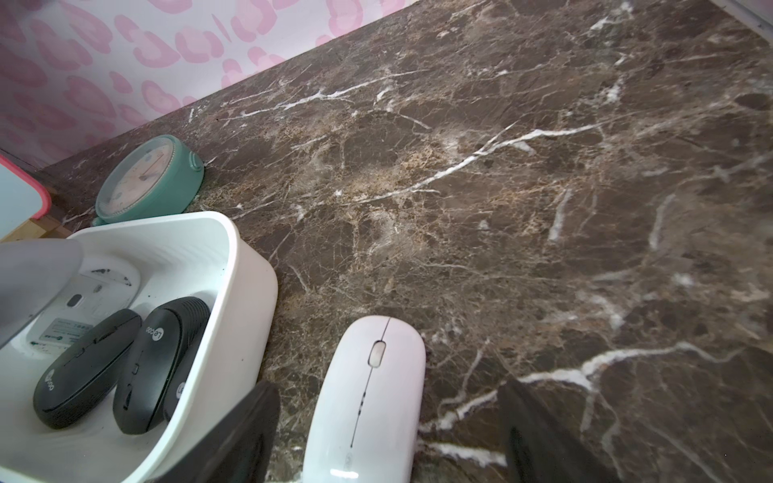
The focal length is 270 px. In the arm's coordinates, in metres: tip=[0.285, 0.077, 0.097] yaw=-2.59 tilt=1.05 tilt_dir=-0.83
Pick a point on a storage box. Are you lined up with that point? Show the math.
Storage box: at (189, 254)
Where the gripper would land if it went straight down: (424, 407)
Error right in the image ≈ -0.214 m
Error up in the image ≈ 0.120 m
Image right, in the arm's axes = (cos(yaw), sin(yaw)) = (cos(-2.59), sin(-2.59)) = (-0.852, -0.524)
Image up, in the arm's axes = (-sin(yaw), cos(yaw)) = (0.524, -0.852)
Move = error right × image right + error up × image up = -0.214 × (-0.852, -0.524) + 0.120 × (0.524, -0.852) = (0.245, 0.010) m
Goal = tip + move = (0.285, 0.077) + (0.245, 0.010) = (0.530, 0.087) m
Distance to move = √(0.245² + 0.010²) = 0.245 m
Lined up (within 0.02 m)? 0.245 ≥ 0.02, so no
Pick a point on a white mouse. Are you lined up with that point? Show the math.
White mouse: at (360, 443)
Where the gripper would land if it went straight down: (424, 407)
Error right in the image ≈ -0.031 m
Error up in the image ≈ -0.016 m
Image right, in the arm's axes = (cos(yaw), sin(yaw)) = (cos(-2.59), sin(-2.59)) = (-0.852, -0.524)
Image up, in the arm's axes = (-sin(yaw), cos(yaw)) = (0.524, -0.852)
Move = error right × image right + error up × image up = -0.031 × (-0.852, -0.524) + (-0.016) × (0.524, -0.852) = (0.018, 0.030) m
Goal = tip + move = (0.285, 0.077) + (0.018, 0.030) = (0.303, 0.107) m
Distance to move = √(0.018² + 0.030²) = 0.035 m
Lined up (within 0.02 m)? 0.035 ≥ 0.02, so no
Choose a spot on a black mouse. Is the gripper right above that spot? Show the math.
Black mouse: at (175, 320)
Where the gripper would land if it went straight down: (424, 407)
Error right in the image ≈ -0.192 m
Error up in the image ≈ 0.056 m
Image right, in the arm's axes = (cos(yaw), sin(yaw)) = (cos(-2.59), sin(-2.59)) = (-0.852, -0.524)
Image up, in the arm's axes = (-sin(yaw), cos(yaw)) = (0.524, -0.852)
Move = error right × image right + error up × image up = -0.192 × (-0.852, -0.524) + 0.056 × (0.524, -0.852) = (0.193, 0.053) m
Goal = tip + move = (0.285, 0.077) + (0.193, 0.053) = (0.478, 0.130) m
Distance to move = √(0.193² + 0.053²) = 0.200 m
Lined up (within 0.02 m)? 0.200 ≥ 0.02, so no
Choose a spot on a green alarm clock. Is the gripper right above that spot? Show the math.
Green alarm clock: at (151, 185)
Where the gripper would land if it went straight down: (424, 407)
Error right in the image ≈ -0.298 m
Error up in the image ≈ 0.210 m
Image right, in the arm's axes = (cos(yaw), sin(yaw)) = (cos(-2.59), sin(-2.59)) = (-0.852, -0.524)
Image up, in the arm's axes = (-sin(yaw), cos(yaw)) = (0.524, -0.852)
Move = error right × image right + error up × image up = -0.298 × (-0.852, -0.524) + 0.210 × (0.524, -0.852) = (0.364, -0.023) m
Goal = tip + move = (0.285, 0.077) + (0.364, -0.023) = (0.649, 0.054) m
Distance to move = √(0.364² + (-0.023)²) = 0.365 m
Lined up (within 0.02 m)? 0.365 ≥ 0.02, so no
